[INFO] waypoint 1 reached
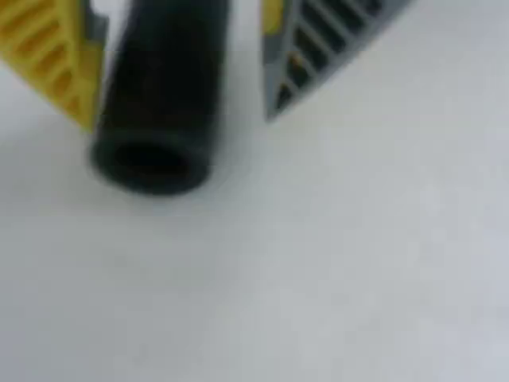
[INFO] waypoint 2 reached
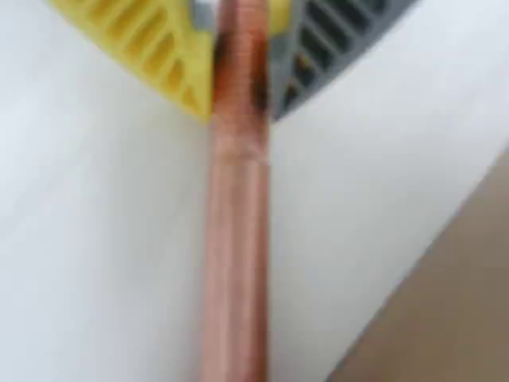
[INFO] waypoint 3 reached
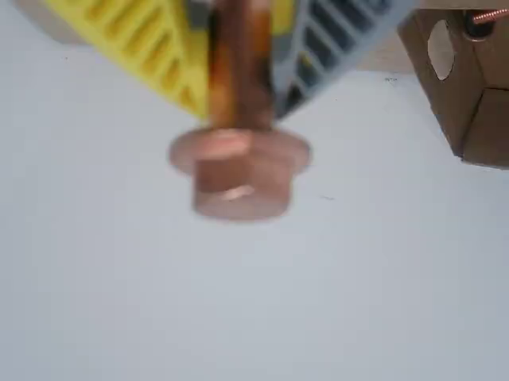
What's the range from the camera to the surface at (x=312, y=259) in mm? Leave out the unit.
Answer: 408
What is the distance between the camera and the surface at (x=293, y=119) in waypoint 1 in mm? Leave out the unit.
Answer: 131
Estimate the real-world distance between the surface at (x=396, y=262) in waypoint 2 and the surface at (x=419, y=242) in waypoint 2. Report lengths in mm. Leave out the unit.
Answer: 10
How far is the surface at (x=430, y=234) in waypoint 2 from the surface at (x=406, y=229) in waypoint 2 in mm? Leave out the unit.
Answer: 8
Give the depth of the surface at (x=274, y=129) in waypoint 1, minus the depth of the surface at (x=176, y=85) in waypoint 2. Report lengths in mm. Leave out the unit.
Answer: 38
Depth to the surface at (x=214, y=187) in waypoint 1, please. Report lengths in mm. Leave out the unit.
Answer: 140
